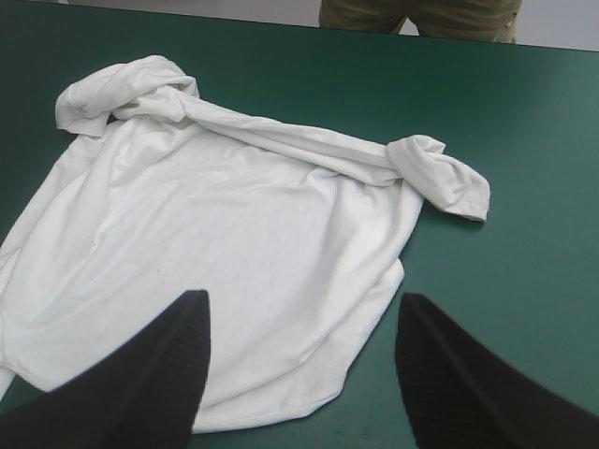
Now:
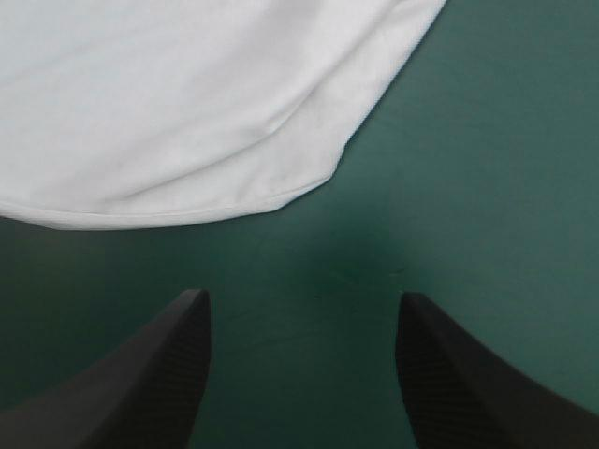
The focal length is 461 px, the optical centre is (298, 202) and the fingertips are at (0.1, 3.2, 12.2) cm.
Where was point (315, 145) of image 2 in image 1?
[329, 371]
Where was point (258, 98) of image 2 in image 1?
[295, 340]
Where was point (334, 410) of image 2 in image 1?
out of view
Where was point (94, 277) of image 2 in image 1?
out of view
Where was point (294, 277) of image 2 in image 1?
out of view
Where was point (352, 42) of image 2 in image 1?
[348, 309]
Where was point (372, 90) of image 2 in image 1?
[361, 337]
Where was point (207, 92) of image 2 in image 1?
[264, 336]
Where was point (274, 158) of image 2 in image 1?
[304, 379]
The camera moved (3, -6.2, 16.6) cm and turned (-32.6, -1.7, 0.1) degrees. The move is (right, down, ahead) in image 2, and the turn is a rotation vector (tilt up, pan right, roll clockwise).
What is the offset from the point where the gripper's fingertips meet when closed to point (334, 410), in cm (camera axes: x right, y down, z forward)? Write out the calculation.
In image 1: out of view, so can't triangulate
Depth ≈ 23.7 cm
Right of the camera = (x − centre x) × depth ÷ focal length = (334 − 298) × 23.7 ÷ 461 = 1.9 cm
Down from the camera = (y − centre y) × depth ÷ focal length = (410 − 202) × 23.7 ÷ 461 = 10.7 cm
Offset = (right, down, depth) − fingertips = (1.9, 10.7, 23.7) − (0.1, 3.2, 12.2) = (1.8, 7.5, 11.5) cm
Between the fingers? no
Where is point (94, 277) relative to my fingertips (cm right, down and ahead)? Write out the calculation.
In image 1: out of view, so can't triangulate
Depth ≈ 25.9 cm
Right of the camera = (x − centre x) × depth ÷ focal length = (94 − 298) × 25.9 ÷ 461 = -11.5 cm
Down from the camera = (y − centre y) × depth ÷ focal length = (277 − 202) × 25.9 ÷ 461 = 4.2 cm
Offset = (right, down, depth) − fingertips = (-11.5, 4.2, 25.9) − (0.1, 3.2, 12.2) = (-11.6, 1.0, 13.7) cm
Between the fingers? no
